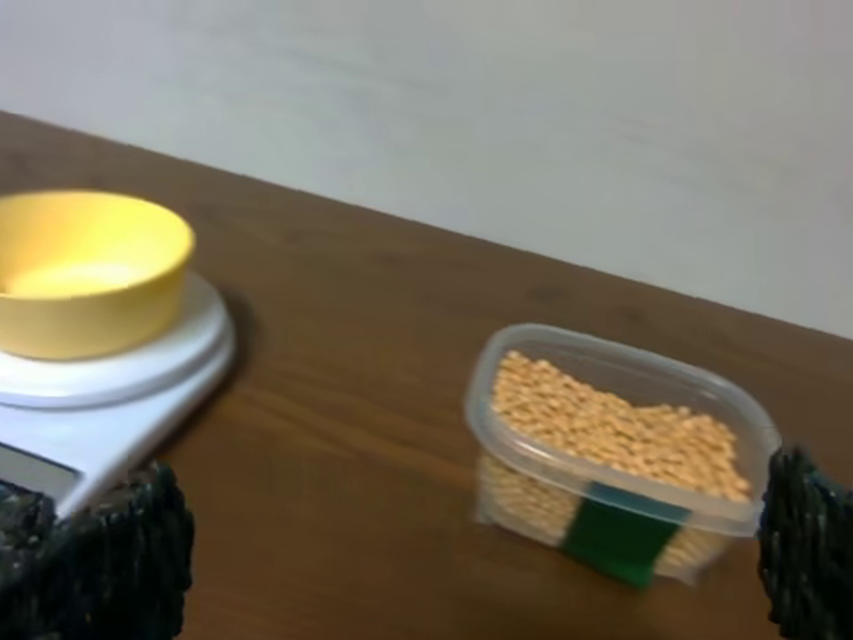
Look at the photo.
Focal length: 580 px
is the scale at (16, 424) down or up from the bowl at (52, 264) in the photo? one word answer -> Down.
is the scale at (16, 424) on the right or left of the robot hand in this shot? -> Left.
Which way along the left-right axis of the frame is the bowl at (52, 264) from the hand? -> Left.
